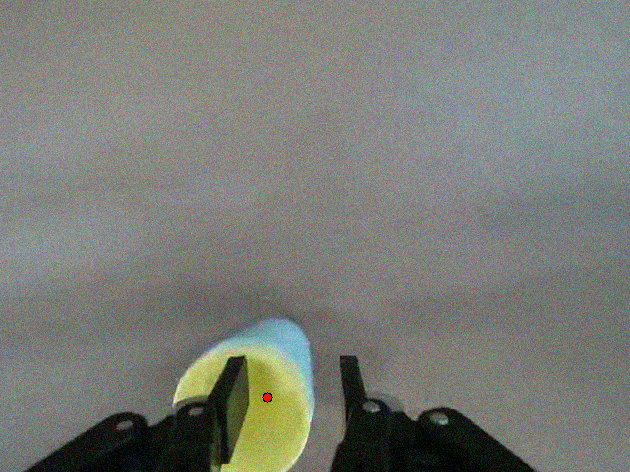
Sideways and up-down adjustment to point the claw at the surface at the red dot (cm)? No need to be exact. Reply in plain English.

The sideways and vertical offset from the gripper's axis to the surface at the red dot is 2 centimeters left and 3 centimeters down.

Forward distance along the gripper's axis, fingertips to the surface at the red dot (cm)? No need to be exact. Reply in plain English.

The forward distance from the fingertips along the tool axis to the surface at the red dot is 3 centimeters.

